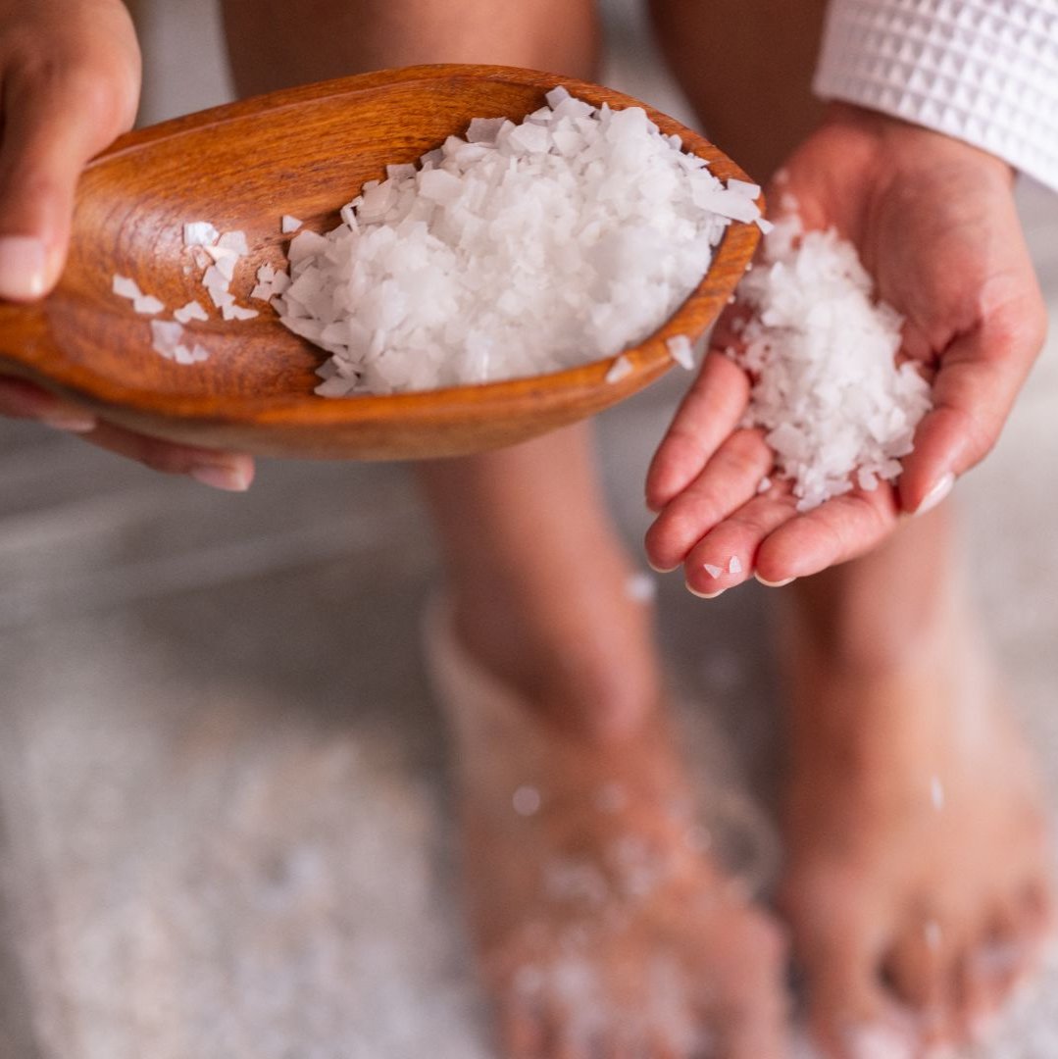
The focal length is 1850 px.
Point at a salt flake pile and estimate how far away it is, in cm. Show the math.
Pixel: (508, 253)
Endpoints: (284, 321), (754, 185)
Apparent span = sqrt((754 - 284)**2 + (321 - 185)**2) = 489 px
Real span ~ 14.0 cm
Depth = focal length * real span / apparent span = 1850 * 14.0 / 489 = 53.0 cm
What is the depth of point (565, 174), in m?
0.532
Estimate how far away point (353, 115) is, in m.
0.540
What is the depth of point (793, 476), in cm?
56.4
